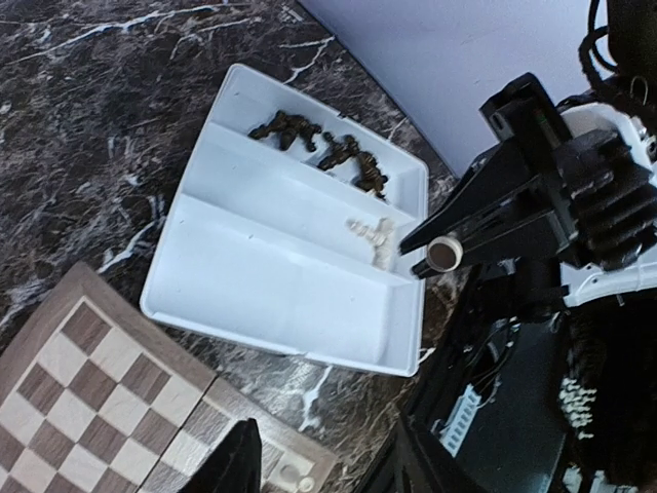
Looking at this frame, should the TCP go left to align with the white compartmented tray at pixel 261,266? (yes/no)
yes

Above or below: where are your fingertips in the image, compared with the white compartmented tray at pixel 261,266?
below

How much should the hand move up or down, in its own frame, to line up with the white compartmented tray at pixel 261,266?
0.063 metres down

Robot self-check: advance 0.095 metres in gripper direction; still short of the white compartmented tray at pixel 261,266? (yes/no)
yes

